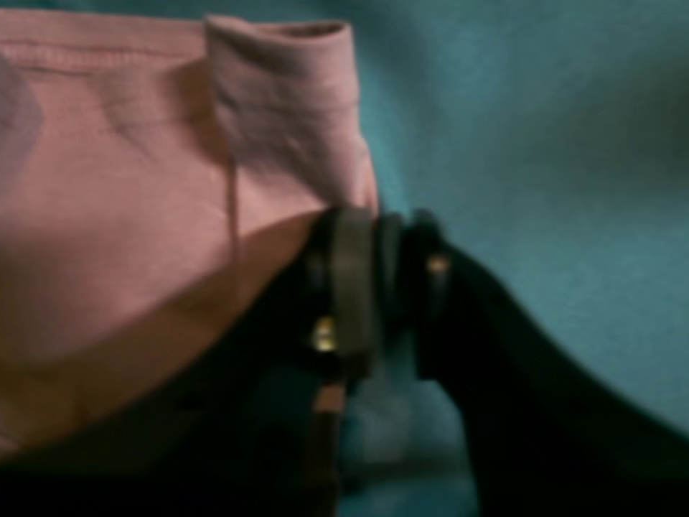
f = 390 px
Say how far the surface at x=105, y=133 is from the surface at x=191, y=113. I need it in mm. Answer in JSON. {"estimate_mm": 24}
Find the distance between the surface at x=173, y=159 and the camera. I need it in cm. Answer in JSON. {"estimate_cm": 11.0}
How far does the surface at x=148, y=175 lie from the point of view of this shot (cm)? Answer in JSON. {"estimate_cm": 11.1}
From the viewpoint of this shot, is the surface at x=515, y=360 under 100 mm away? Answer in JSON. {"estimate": true}
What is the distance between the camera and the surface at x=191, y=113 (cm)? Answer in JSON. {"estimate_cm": 10.8}
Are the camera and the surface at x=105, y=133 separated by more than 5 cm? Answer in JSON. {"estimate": true}
